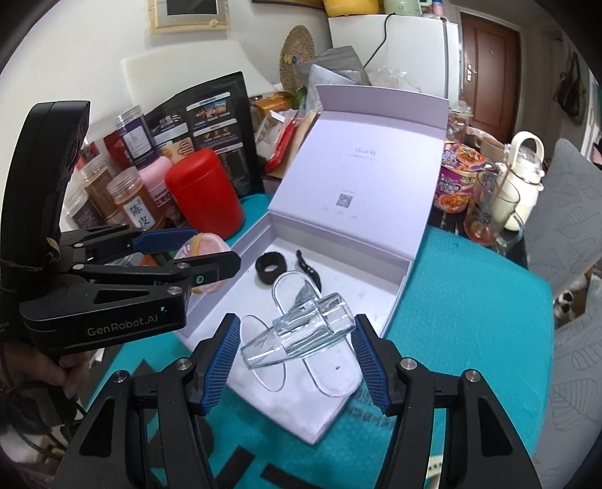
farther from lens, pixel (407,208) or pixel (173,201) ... Pixel (173,201)
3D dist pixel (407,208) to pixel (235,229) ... 28.7 cm
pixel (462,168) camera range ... 28.8 cm
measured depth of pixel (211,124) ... 35.3 cm
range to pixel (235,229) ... 40.6 cm
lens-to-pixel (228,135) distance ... 36.9 cm
